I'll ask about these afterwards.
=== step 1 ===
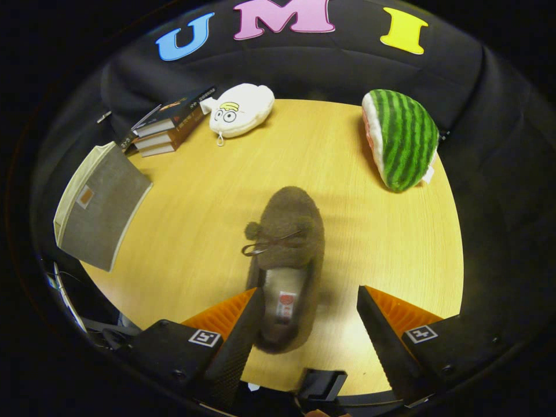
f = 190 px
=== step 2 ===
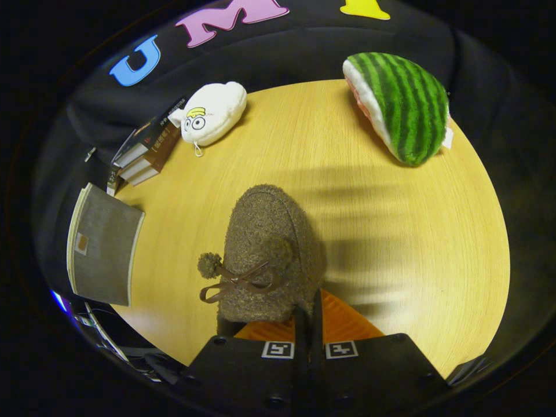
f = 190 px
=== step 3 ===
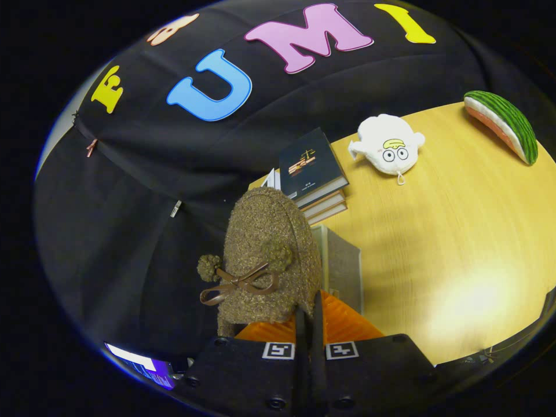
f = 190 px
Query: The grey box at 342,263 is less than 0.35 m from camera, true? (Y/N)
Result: Y
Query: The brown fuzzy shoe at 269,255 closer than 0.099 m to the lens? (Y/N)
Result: N
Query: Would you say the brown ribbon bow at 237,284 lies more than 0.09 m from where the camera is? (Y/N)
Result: Y
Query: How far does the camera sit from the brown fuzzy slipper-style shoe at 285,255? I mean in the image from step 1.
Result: 0.189 m
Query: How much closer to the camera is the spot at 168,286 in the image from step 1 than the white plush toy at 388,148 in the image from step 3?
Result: 0.105 m
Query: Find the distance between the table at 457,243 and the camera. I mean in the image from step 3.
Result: 0.233 m
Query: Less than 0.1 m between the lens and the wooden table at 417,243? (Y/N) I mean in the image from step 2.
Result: N
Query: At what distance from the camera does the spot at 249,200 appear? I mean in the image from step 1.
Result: 0.326 m
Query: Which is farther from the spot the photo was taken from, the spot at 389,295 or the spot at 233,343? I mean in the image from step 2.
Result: The spot at 389,295
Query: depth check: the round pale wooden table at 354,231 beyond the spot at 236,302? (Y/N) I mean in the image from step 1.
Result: Y
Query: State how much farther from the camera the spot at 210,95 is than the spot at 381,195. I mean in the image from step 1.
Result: 0.216 m
